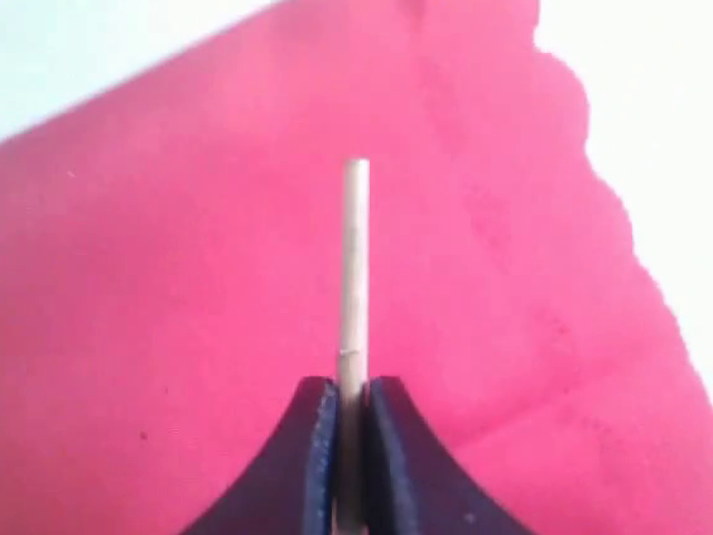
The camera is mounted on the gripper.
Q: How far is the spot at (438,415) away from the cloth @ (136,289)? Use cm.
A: I get 9.6 cm.
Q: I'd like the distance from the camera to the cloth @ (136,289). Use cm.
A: Roughly 18.6 cm from the viewpoint.
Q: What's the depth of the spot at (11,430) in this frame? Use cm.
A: Around 18.5 cm.
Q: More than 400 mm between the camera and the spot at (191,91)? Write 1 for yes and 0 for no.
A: 0
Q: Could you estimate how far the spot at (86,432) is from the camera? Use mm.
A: Depth: 184 mm.
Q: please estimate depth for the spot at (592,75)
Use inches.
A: Roughly 7.2 in from the viewpoint.
